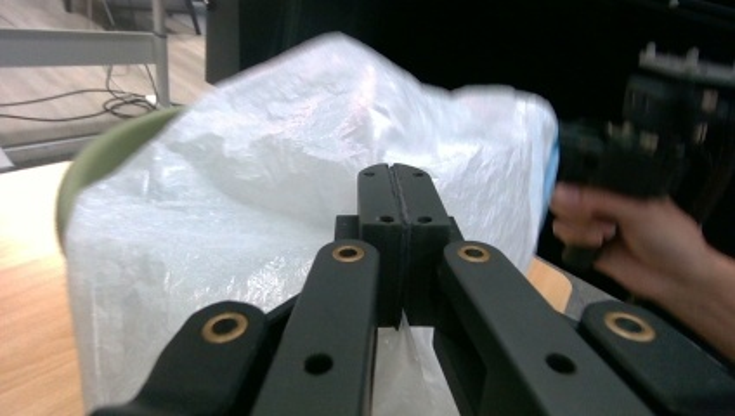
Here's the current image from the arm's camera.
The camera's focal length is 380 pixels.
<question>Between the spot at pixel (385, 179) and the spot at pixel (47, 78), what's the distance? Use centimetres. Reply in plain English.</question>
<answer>The spot at pixel (385, 179) and the spot at pixel (47, 78) are 260.4 centimetres apart.</answer>
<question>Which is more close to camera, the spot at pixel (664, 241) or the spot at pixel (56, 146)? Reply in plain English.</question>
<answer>The nearer to the camera, of the spot at pixel (664, 241) and the spot at pixel (56, 146), is the spot at pixel (664, 241).</answer>
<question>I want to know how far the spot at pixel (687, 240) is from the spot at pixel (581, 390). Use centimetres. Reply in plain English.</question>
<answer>Between the spot at pixel (687, 240) and the spot at pixel (581, 390), the distance is 33.6 centimetres.</answer>
